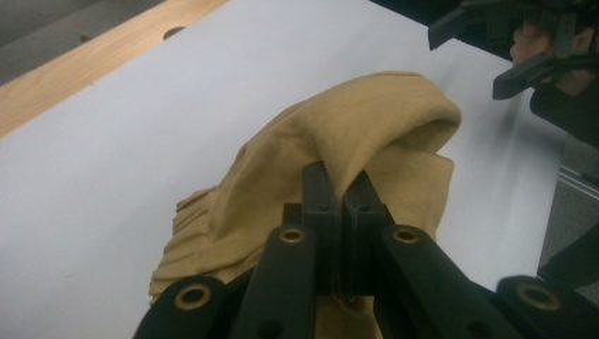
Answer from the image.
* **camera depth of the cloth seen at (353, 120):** 10.8cm
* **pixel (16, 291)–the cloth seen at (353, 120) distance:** 29.2cm
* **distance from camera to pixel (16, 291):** 23.5cm
